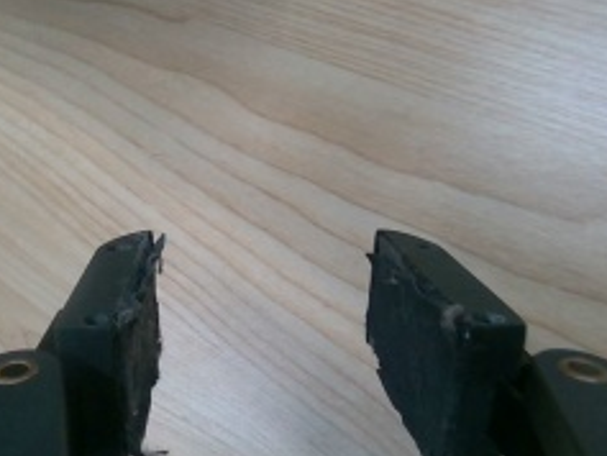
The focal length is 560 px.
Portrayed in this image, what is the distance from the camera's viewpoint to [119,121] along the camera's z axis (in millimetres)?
185

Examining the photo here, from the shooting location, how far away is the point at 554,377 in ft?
0.23

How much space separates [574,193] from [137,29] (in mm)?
141

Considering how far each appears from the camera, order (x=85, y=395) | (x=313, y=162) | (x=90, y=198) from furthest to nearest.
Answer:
(x=90, y=198) > (x=313, y=162) > (x=85, y=395)

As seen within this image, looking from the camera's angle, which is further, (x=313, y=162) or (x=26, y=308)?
(x=26, y=308)

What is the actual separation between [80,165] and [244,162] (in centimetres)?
7.0

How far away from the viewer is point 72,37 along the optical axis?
0.20 m

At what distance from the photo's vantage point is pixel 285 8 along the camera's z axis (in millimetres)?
160

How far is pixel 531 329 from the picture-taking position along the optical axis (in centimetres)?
12.8

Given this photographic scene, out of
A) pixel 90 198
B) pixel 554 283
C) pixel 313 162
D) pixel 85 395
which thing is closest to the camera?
pixel 85 395

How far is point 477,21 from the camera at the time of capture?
0.453 ft

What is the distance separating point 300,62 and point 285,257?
0.05 meters

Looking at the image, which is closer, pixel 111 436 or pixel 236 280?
pixel 111 436

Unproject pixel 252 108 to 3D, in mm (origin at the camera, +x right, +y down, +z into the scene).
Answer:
(-15, -35, 163)

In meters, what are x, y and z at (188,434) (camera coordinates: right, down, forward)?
(-0.035, 0.063, 0.164)

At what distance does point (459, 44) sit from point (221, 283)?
0.09 m

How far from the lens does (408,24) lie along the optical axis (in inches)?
5.71

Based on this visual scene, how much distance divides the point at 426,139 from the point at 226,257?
0.06 metres

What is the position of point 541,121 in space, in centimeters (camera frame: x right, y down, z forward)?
(5.1, -2.3, 13.1)

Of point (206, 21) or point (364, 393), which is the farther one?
point (206, 21)

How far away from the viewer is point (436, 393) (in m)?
0.08

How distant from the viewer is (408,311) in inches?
3.42
